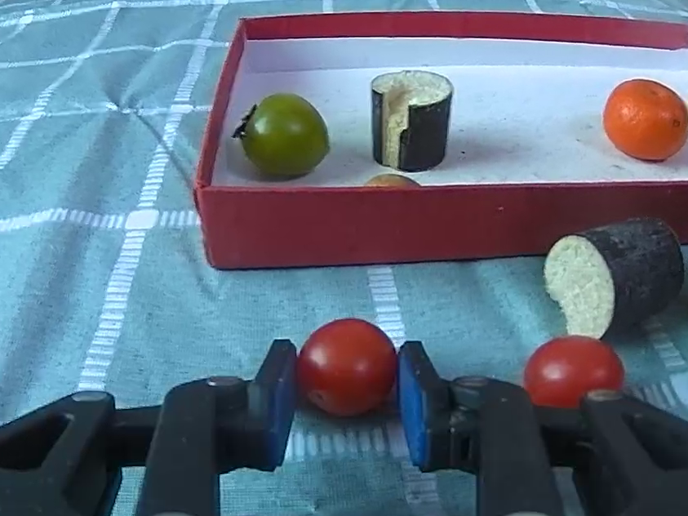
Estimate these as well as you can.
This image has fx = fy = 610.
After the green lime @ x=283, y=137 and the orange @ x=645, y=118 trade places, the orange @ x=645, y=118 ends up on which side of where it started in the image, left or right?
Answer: left
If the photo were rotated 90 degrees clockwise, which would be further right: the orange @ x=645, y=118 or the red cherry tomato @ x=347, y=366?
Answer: the orange
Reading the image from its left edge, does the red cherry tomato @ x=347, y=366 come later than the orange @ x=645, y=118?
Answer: no
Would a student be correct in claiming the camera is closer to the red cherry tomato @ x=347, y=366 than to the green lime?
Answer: yes
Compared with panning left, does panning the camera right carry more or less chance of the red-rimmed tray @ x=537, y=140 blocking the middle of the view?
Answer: more
